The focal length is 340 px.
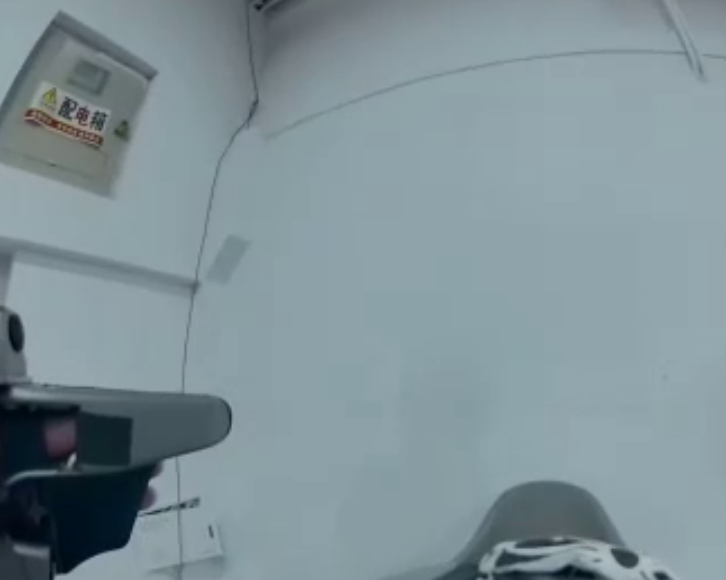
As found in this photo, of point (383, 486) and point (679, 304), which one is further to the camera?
point (383, 486)

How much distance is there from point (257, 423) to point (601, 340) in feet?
3.89

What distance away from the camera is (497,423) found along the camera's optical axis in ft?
2.63

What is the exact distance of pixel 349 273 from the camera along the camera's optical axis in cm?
116.9

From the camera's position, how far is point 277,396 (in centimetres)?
120.5

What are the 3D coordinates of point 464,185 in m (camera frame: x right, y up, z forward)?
(0.293, 0.332, 1.048)

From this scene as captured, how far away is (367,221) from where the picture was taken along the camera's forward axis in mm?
1189

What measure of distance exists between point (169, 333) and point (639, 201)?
161.4cm

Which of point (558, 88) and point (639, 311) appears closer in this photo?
point (639, 311)

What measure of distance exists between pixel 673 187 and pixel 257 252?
1433mm

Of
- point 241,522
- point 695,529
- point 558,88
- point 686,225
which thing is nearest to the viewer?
point 695,529

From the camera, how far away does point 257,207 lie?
1.50 metres

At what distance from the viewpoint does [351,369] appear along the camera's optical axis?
107.4cm

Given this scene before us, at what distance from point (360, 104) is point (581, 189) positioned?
2.957 ft

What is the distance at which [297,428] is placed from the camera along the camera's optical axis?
112.9 cm

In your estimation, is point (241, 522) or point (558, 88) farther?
point (241, 522)

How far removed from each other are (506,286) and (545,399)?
33.0cm

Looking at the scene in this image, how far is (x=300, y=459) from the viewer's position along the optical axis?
1.10 meters

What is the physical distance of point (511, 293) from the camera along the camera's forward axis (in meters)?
0.88

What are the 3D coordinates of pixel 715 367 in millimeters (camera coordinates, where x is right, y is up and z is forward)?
(874, -135, 545)

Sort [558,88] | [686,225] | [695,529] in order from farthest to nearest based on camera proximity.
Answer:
1. [558,88]
2. [686,225]
3. [695,529]

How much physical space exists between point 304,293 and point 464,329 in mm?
584

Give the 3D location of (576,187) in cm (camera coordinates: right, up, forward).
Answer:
(57.8, 33.0, 87.2)
